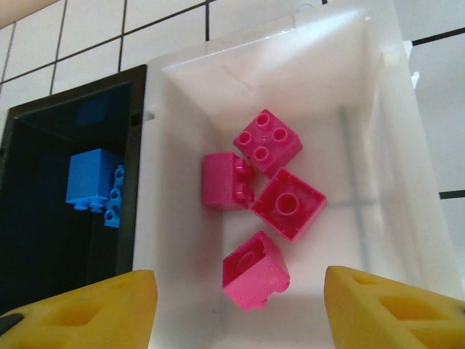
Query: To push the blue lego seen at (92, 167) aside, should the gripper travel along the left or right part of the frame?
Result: left
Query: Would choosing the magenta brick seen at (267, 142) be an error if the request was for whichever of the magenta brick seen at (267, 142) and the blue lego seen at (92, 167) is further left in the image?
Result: yes
